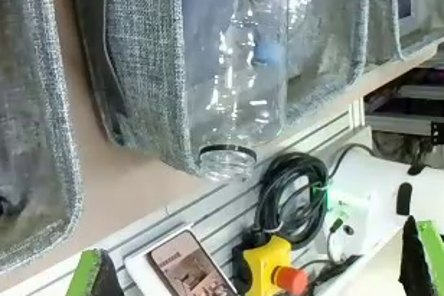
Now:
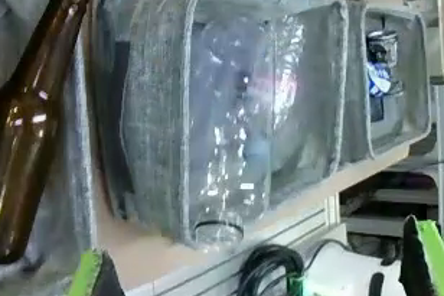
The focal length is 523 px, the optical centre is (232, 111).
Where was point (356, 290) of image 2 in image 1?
[383, 200]
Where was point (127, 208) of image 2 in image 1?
[122, 131]
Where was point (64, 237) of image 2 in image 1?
[47, 175]
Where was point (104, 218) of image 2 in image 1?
[97, 143]
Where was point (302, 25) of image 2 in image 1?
out of view
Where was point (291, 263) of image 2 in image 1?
[314, 172]
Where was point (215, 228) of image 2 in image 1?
[223, 154]
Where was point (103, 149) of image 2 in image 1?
[89, 66]
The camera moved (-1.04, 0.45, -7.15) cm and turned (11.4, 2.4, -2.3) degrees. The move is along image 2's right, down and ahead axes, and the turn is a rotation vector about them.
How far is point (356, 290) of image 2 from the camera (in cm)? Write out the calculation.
Match in image 1: (383, 200)
Lens distortion: too large to triangulate
Depth ~ 89.0 cm
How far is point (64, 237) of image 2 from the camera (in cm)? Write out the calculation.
Match in image 1: (47, 175)
Lens distortion: too large to triangulate
Depth ~ 38.8 cm
